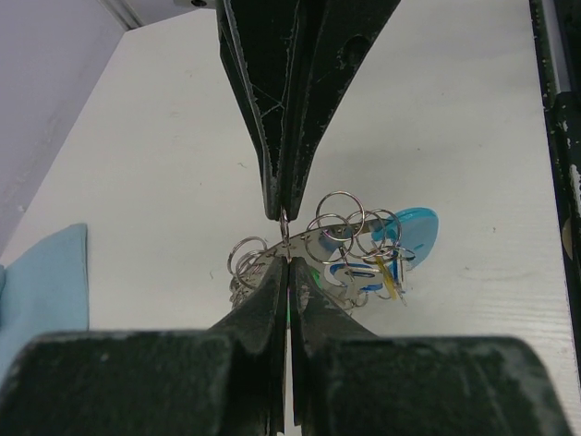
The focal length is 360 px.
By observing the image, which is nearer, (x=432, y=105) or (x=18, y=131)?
(x=432, y=105)

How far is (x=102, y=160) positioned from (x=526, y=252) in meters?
0.56

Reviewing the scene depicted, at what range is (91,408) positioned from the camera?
30 millimetres

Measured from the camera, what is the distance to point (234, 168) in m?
0.43

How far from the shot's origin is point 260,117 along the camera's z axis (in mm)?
115

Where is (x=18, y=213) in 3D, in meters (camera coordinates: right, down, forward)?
(-0.436, -0.007, 0.576)

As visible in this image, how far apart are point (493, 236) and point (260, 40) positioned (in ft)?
0.86

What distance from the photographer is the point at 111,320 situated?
399mm

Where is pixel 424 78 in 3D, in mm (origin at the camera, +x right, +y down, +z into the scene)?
(145, -151, 385)

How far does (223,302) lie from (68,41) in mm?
618

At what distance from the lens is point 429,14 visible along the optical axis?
1.397 feet

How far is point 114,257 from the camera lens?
44.4 cm

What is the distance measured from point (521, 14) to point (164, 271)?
18.65 inches

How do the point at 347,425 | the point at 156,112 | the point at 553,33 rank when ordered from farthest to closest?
the point at 156,112 > the point at 553,33 > the point at 347,425

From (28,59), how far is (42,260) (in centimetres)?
37.0

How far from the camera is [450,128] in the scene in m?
0.34

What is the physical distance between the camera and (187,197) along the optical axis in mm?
441

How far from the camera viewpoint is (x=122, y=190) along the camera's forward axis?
0.50 metres

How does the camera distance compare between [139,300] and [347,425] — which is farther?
[139,300]

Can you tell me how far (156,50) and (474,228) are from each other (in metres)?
0.62

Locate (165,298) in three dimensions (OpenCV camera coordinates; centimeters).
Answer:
(-13.2, 8.6, 38.4)

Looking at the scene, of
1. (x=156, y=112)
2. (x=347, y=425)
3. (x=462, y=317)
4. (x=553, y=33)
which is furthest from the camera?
(x=156, y=112)

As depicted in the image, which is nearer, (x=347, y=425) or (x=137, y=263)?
(x=347, y=425)
